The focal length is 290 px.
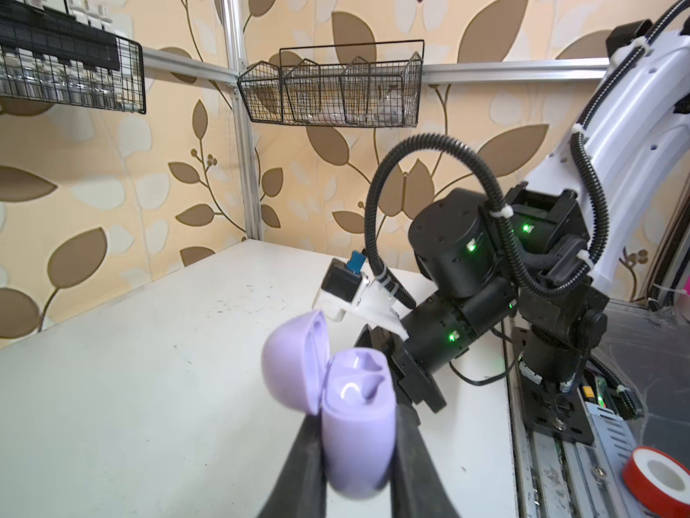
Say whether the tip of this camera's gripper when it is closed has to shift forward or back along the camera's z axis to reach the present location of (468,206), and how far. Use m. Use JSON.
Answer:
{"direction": "forward", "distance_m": 0.128}

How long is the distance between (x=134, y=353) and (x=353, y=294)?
0.375 m

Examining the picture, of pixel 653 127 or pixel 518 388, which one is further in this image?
pixel 518 388

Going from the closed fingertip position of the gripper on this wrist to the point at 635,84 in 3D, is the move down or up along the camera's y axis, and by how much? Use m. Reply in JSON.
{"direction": "up", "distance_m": 0.204}

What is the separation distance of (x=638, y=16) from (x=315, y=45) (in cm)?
60.7

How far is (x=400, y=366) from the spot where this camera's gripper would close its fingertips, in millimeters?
169

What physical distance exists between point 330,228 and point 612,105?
0.644 meters

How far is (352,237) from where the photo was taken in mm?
810

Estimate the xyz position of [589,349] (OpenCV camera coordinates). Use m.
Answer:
(0.306, 0.106, 0.345)

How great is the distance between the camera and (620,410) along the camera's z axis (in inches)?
13.57

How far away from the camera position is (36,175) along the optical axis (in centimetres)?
47.9

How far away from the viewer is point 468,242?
0.210 m

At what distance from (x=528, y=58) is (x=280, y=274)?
25.25 inches

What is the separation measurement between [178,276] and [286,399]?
0.680 meters

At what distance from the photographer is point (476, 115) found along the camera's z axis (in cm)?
59.2

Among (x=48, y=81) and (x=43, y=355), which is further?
(x=43, y=355)

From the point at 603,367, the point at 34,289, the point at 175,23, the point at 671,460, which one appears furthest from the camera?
the point at 175,23

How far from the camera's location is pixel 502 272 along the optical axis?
238mm

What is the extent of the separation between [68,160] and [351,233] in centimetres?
57.6

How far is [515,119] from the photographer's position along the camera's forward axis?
564mm

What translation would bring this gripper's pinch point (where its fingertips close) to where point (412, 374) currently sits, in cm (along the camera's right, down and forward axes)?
(5.6, 4.5, 15.8)

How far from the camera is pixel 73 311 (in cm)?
54.9

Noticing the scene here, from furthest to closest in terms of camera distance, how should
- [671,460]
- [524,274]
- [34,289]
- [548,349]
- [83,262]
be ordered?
[83,262] → [34,289] → [548,349] → [671,460] → [524,274]

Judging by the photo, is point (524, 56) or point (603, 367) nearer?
point (603, 367)

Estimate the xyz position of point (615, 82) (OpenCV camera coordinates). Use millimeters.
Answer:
(263, -160, 266)

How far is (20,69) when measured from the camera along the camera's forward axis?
1.101 ft

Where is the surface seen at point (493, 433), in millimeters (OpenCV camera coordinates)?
(171, 186, 321)
